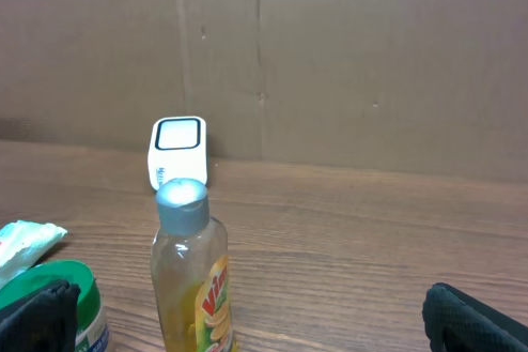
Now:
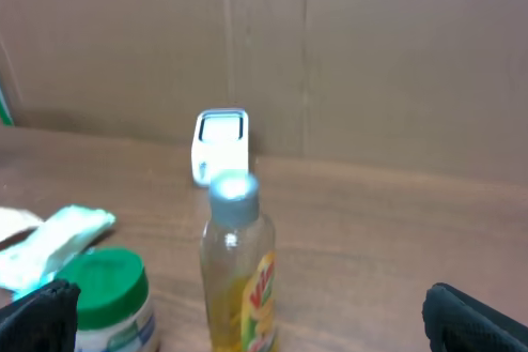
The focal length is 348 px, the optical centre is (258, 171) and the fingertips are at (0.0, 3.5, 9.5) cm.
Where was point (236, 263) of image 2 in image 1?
[187, 271]
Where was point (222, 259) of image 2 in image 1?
[173, 267]
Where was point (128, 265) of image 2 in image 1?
[77, 279]
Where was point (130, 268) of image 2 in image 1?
[79, 281]
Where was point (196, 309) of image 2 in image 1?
[154, 320]
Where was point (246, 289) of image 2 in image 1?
[198, 296]
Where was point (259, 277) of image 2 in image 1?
[211, 283]
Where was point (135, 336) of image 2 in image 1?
out of view
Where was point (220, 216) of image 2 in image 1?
[169, 224]
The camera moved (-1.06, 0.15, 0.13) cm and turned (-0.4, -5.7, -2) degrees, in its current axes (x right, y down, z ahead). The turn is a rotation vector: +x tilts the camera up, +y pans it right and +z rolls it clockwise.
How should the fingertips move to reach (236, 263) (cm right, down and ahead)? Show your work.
Match in image 1: (187, 271)
Lens distortion: small
Corrected for the turn = (187, 271) rotated by (0.4, 5.7, 2) degrees = (219, 265)
Shift in x = 219 − 236 = -17 px
Pixels from centre = 219 − 258 = -39 px
Depth = (focal length × move right − pixels from centre × move ahead) ÷ shift = (348 × (-1.06) − (-39) × 0.13) ÷ (-17) = (-368.88 − (-5.07)) ÷ (-17) = -363.81 ÷ (-17) = 21.4 cm
Right of the camera = (x − centre x) × depth ÷ focal length = (236 − 258) × 21.4 ÷ 348 = -1.4 cm
Down from the camera = (y − centre y) × depth ÷ focal length = (263 − 171) × 21.4 ÷ 348 = 5.7 cm
From the fingertips = (right, down, depth) − fingertips = (-1.4, 5.7, 21.4) − (0.0, 3.5, 9.5) = (-1.4, 2.2, 11.9) cm
Between the fingers? no
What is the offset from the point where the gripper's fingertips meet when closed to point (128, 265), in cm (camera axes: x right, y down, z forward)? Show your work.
Match in image 1: (77, 279)
Lens distortion: small, but the shift is too small to rely on once the turn is undone
Depth by eye ≈ 26.5 cm
Right of the camera = (x − centre x) × depth ÷ focal length = (128 − 258) × 26.5 ÷ 348 = -9.9 cm
Down from the camera = (y − centre y) × depth ÷ focal length = (265 − 171) × 26.5 ÷ 348 = 7.2 cm
From the fingertips = (right, down, depth) − fingertips = (-9.9, 7.2, 26.5) − (0.0, 3.5, 9.5) = (-9.9, 3.7, 17.0) cm
Between the fingers? no
